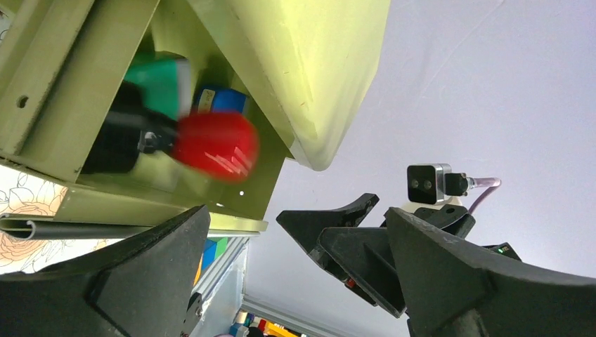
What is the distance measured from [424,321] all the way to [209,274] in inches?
20.33

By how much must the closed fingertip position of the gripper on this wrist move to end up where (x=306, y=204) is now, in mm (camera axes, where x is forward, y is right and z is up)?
(483, 16, -50)

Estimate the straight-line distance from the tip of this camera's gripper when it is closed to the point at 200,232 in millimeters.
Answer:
45

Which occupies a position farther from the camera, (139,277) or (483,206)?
(483,206)

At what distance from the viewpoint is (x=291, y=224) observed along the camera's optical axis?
0.30m

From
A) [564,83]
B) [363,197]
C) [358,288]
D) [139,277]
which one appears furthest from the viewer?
[564,83]

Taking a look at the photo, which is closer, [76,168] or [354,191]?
[76,168]

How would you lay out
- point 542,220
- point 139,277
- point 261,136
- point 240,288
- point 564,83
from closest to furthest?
point 139,277, point 261,136, point 564,83, point 542,220, point 240,288

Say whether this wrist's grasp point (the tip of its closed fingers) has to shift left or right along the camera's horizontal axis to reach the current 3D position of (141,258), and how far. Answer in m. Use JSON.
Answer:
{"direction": "left", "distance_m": 0.042}

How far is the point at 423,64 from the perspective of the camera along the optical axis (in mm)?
457

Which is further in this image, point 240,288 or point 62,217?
point 240,288

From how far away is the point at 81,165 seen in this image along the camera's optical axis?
0.306 feet

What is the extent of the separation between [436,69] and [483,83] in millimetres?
70

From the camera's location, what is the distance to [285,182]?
0.63 metres

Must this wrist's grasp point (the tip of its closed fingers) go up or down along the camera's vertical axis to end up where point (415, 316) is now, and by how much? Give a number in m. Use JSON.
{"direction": "down", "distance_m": 0.033}

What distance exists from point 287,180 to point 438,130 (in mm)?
298

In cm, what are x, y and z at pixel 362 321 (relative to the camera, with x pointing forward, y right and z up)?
(74.3, 15.5, -37.1)

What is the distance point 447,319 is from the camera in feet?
0.28

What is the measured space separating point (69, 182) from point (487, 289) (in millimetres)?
118

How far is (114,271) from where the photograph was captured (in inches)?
2.86

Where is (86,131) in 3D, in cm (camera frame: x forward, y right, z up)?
(9.5, -6.8, 1.3)

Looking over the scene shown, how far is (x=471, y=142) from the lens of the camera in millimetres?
486

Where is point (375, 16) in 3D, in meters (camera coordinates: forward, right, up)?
(0.218, 0.055, 0.113)

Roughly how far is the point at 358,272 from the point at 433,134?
1.177ft

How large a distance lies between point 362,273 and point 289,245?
0.51 meters

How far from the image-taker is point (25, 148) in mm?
95

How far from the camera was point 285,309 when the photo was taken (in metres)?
0.80
